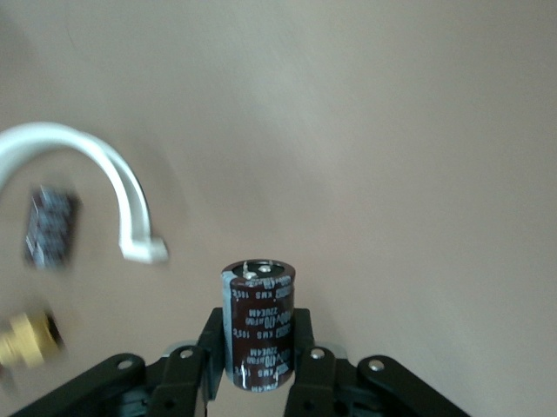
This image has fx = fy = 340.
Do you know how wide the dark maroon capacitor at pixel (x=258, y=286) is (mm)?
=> 27
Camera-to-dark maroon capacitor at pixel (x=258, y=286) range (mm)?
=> 123
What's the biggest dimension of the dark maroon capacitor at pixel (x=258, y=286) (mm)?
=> 51
